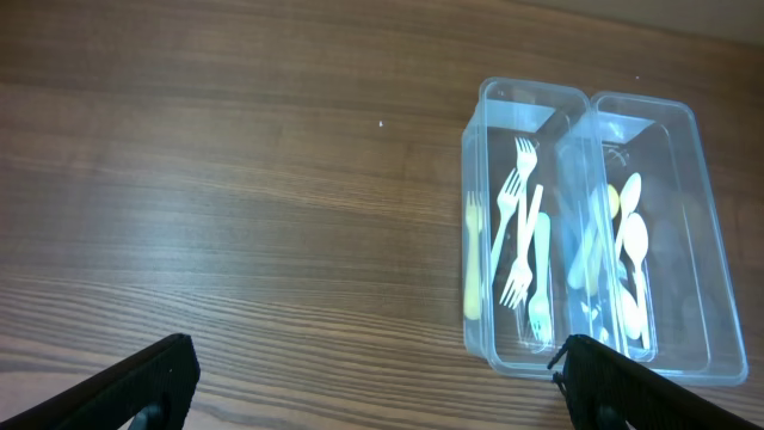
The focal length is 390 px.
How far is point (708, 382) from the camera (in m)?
0.39
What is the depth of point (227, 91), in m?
0.51
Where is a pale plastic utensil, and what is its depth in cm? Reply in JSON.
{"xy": [540, 315], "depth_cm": 46.3}
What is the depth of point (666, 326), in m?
0.48
